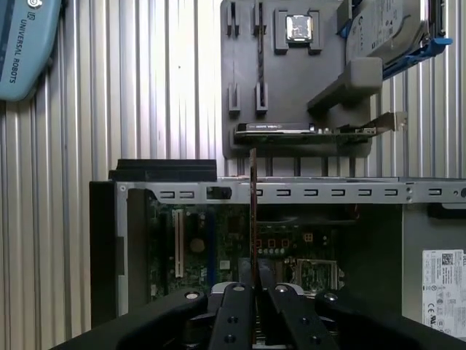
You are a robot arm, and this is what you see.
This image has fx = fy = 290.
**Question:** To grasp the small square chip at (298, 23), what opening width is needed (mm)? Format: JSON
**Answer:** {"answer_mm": 35}

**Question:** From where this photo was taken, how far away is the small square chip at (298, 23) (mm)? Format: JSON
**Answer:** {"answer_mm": 378}

